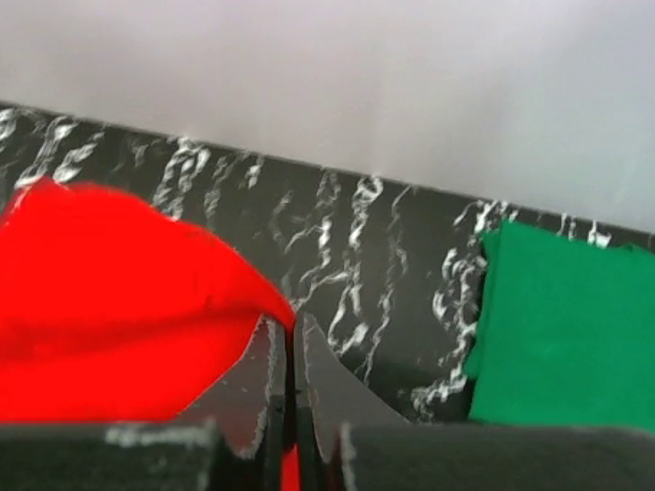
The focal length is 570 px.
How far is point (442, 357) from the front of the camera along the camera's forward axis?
22.45 inches

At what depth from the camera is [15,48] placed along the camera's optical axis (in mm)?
570

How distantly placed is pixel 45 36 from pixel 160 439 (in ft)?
2.015

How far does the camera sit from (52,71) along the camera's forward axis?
59.4 centimetres

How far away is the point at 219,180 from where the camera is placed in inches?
25.28

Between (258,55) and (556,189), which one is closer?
(258,55)

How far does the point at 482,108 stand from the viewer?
19.95 inches

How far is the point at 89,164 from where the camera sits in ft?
2.117

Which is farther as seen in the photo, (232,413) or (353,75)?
(353,75)

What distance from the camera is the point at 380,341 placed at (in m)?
0.574

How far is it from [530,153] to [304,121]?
22.4 centimetres

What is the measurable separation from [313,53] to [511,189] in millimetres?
267

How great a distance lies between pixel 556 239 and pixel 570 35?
24.8 centimetres

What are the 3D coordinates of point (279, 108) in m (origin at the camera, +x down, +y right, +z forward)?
(-0.138, -0.048, 0.571)

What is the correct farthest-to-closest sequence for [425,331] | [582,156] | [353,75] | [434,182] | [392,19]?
[434,182] → [425,331] → [582,156] → [353,75] → [392,19]

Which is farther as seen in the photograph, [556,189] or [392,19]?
[556,189]

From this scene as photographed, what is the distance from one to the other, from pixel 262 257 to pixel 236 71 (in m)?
0.193

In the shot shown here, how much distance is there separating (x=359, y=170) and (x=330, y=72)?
0.162 meters

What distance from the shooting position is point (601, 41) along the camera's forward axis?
1.352 feet

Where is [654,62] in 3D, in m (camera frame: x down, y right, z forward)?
(-0.132, 0.237, 0.420)

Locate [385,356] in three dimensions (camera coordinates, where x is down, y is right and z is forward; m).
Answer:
(0.111, 0.057, 0.569)

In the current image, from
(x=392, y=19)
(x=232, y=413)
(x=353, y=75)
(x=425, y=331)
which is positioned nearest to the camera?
(x=232, y=413)

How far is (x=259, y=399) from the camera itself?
87 millimetres
